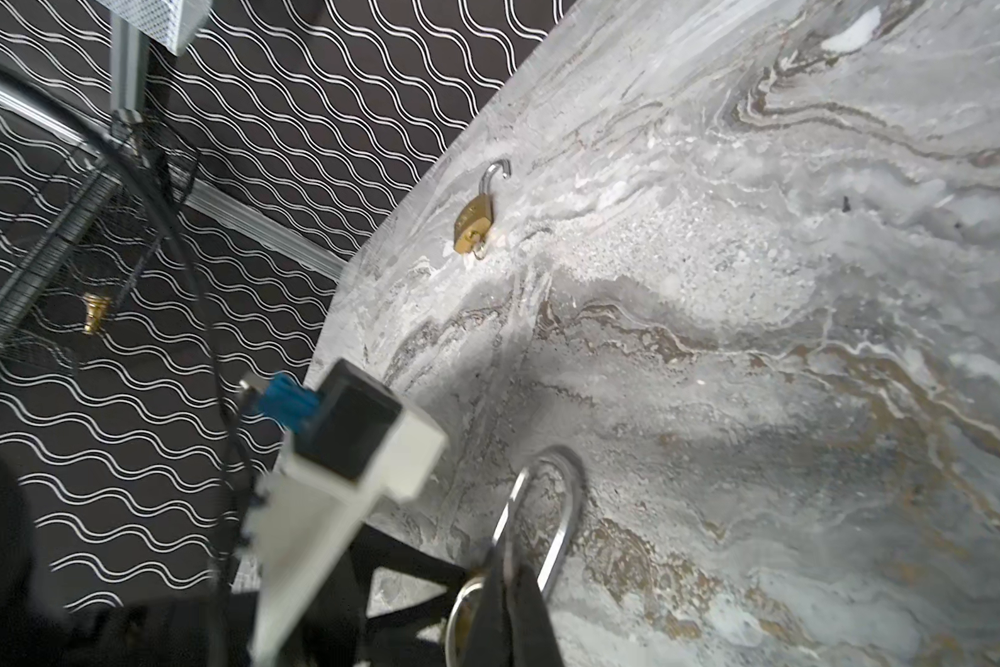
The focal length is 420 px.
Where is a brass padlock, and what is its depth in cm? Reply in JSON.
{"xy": [474, 220], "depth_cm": 40.4}
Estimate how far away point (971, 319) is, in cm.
12.4
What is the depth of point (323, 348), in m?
0.76
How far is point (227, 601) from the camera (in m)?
0.15
